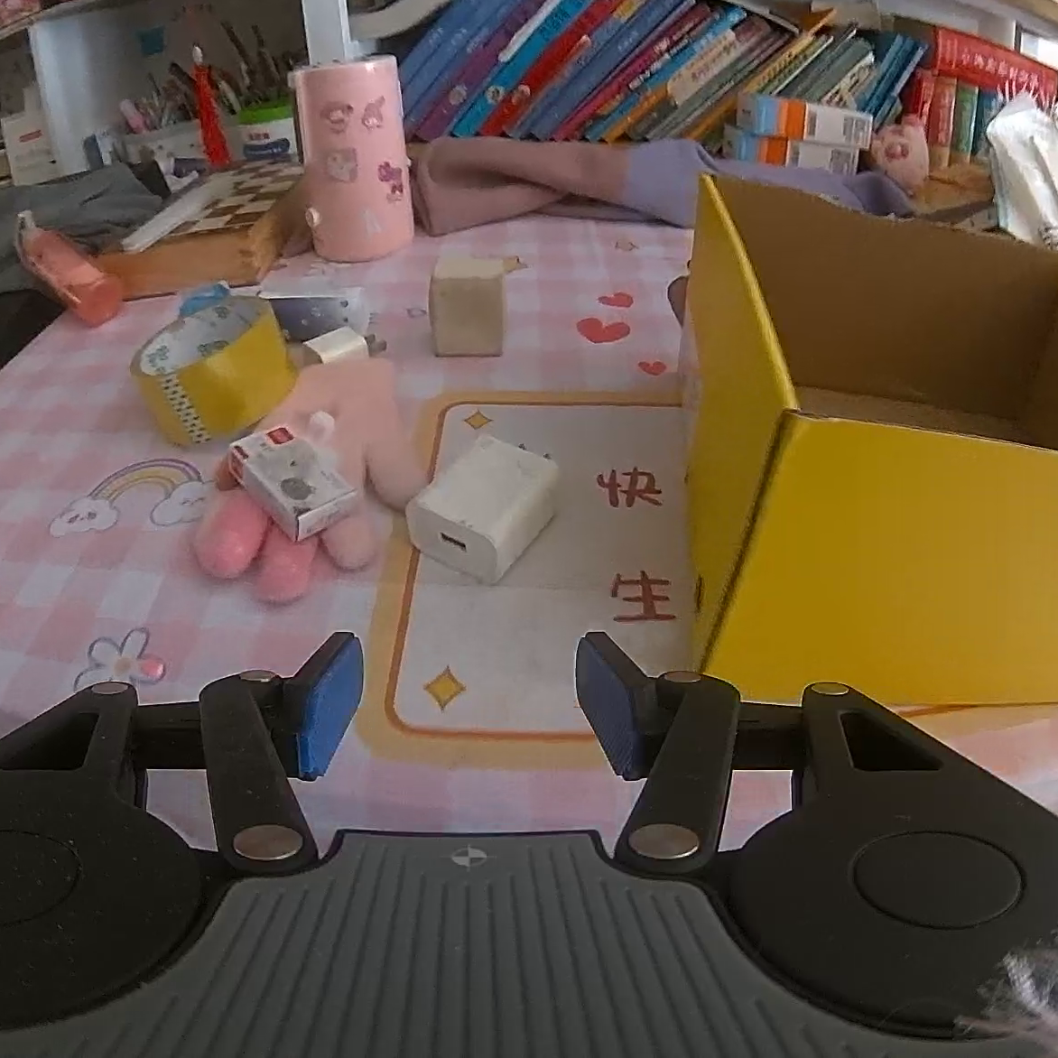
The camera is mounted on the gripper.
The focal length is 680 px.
After mirroring the image left-to-right, would the small white plug near (x=338, y=350) sit to the left or right of the bookshelf near (x=667, y=65)?
Answer: Right
Would the test x > width / 2 evaluate to true for the pink cylinder near (x=355, y=156)?
Answer: No
After the wrist spins the camera half a turn around its viewing axis, where would the small white plug near (x=338, y=350) be relative to the bookshelf near (x=667, y=65): left or right?
Answer: Right
